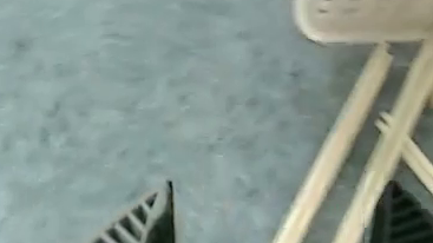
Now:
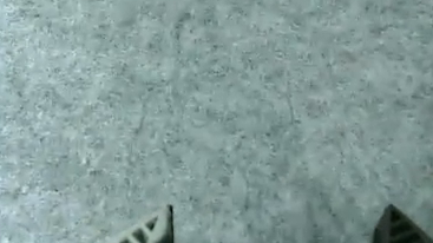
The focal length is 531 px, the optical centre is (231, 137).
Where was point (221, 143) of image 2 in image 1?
hidden
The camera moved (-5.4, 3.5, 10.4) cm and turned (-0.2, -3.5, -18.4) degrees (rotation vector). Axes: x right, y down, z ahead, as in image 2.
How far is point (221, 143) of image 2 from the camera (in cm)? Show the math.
In image 1: hidden, so can't triangulate
Depth by eye ≈ 20.3 cm
